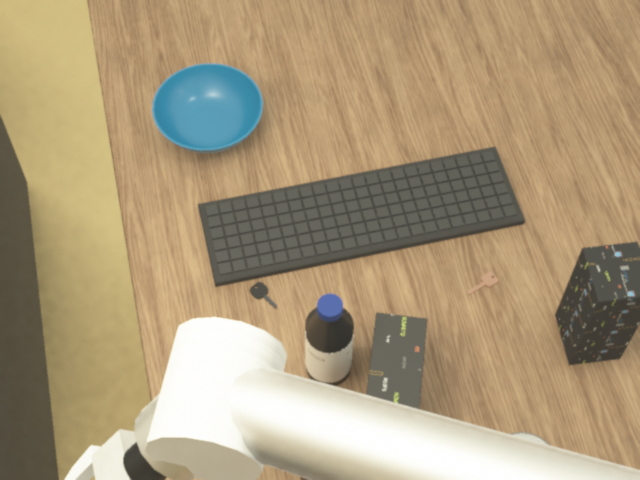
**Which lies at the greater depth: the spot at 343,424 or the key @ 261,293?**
The key @ 261,293.

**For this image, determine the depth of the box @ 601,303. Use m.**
1.25 metres.

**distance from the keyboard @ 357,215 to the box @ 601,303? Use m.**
0.38 metres.

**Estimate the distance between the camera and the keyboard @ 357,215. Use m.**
1.49 metres.

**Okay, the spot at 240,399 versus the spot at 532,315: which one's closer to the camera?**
The spot at 240,399.

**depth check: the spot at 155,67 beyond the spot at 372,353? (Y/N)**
Y.

